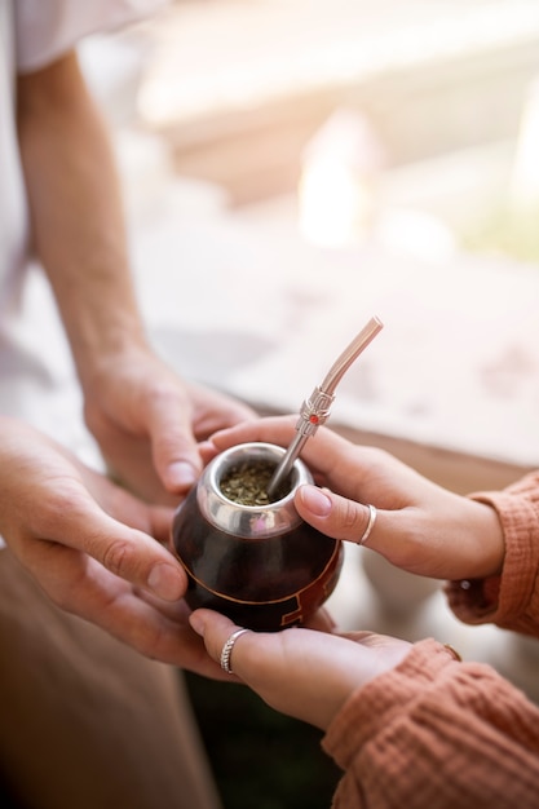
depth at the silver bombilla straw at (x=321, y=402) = 60.9 cm.
